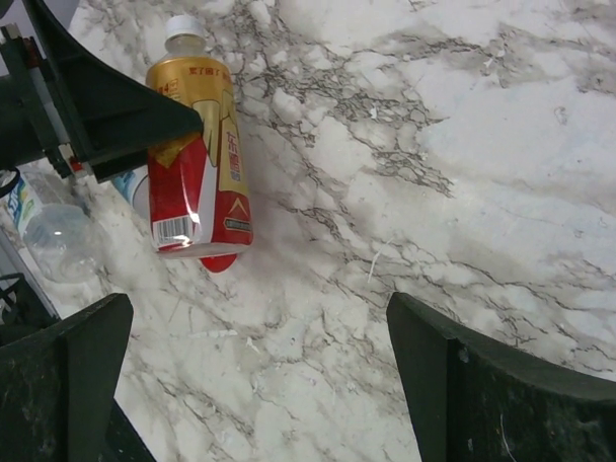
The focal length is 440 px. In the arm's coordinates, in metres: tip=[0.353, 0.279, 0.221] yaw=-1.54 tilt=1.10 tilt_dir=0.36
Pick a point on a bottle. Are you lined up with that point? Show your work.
Bottle: pixel (63, 237)
Going straight down, the gripper lands at: (416, 300)
Offset right in the picture ~ -0.369 m
Offset up in the picture ~ 0.071 m
Picture right, in the arm's axes = (cos(yaw), sin(yaw)) = (cos(-1.54), sin(-1.54)) = (0.031, -1.000)
Picture up, in the arm's axes = (-sin(yaw), cos(yaw)) = (1.000, 0.031)
Move = offset right * picture right + offset up * picture up = -0.369 * (0.031, -1.000) + 0.071 * (1.000, 0.031) = (0.060, 0.371) m
Goal = tip + move = (0.353, 0.279) + (0.060, 0.371) = (0.413, 0.650) m
Length of the move = sqrt(0.060**2 + 0.371**2) = 0.376 m
Lined up (within 0.02 m)? 0.376 >= 0.02, so no
